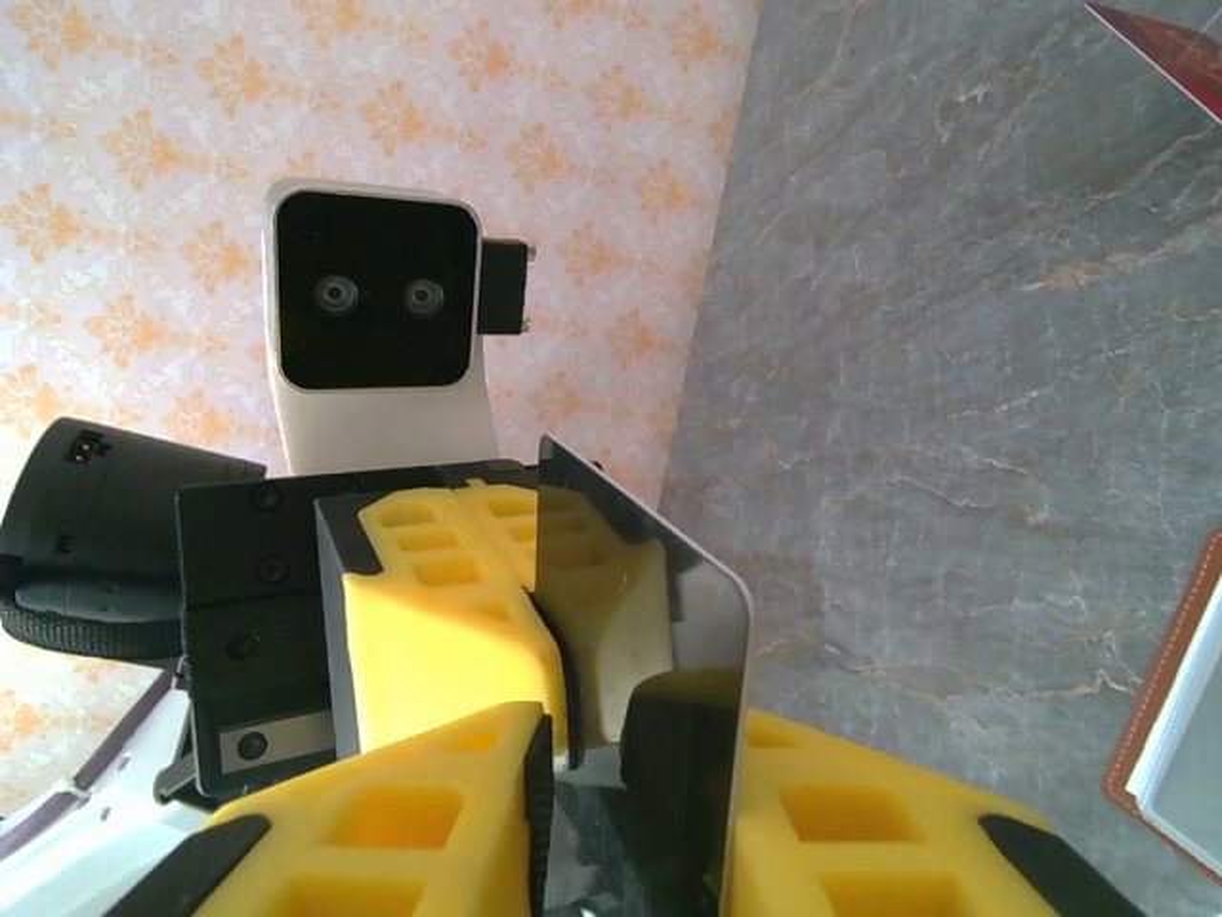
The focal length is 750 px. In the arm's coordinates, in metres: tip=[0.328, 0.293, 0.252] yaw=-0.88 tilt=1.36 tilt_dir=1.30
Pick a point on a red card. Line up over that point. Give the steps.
Red card: at (1180, 52)
Going straight down, the gripper lands: right of the picture
Gap right in the picture ≈ 0.009 m (measured in the arm's xy plane; from this camera angle, the point appears left of the landing spot)
Gap up in the picture ≈ 0.222 m
Picture right, in the arm's axes = (cos(yaw), sin(yaw)) = (cos(-0.88), sin(-0.88)) = (0.637, -0.771)
Picture up, in the arm's axes = (-sin(yaw), cos(yaw)) = (0.771, 0.637)
Move = gap right · picture right + gap up · picture up = 0.009 · (0.637, -0.771) + 0.222 · (0.771, 0.637) = (0.177, 0.134) m
Goal = tip + move = (0.328, 0.293) + (0.177, 0.134) = (0.505, 0.427) m
Distance to move = √(0.177² + 0.134²) = 0.222 m
Lined up before the move (within 0.02 m)? 0.222 ≥ 0.02, so no
